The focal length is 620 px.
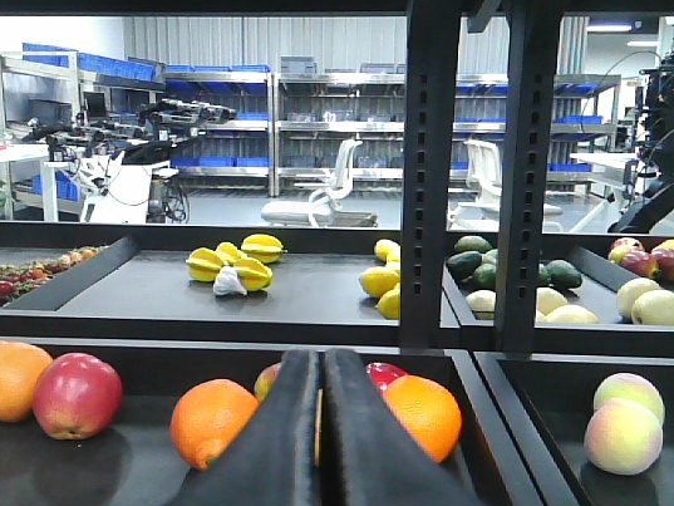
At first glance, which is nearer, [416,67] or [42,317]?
[416,67]

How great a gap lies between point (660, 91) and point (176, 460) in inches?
90.18

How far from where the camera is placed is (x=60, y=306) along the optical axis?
115.3 cm

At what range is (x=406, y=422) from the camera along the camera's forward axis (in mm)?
634

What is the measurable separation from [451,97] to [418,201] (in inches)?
5.18

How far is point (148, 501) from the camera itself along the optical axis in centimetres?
60.7

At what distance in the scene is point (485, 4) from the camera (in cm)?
102.0

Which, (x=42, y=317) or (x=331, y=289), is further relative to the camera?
(x=331, y=289)

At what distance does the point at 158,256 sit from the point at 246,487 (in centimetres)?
151.8

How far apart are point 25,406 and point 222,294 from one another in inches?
20.81

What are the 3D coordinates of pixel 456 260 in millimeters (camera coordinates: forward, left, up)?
(1321, -252, -16)

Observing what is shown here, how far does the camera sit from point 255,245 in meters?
1.444

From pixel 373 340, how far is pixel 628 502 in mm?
384

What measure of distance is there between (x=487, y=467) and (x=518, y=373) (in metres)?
0.222

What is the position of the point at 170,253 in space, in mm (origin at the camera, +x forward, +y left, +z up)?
(1571, 422, 0)

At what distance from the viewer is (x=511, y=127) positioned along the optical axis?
0.770 meters

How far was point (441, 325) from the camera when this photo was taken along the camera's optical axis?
89.6cm

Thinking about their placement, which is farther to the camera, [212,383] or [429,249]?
[429,249]

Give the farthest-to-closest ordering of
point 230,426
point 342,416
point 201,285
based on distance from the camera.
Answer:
point 201,285 > point 230,426 > point 342,416

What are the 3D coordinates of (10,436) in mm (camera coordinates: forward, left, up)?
(714, 372, -209)

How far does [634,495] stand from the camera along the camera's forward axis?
24.38 inches

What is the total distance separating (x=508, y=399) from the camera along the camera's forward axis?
675 millimetres

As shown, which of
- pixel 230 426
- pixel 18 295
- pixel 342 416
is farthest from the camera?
pixel 18 295
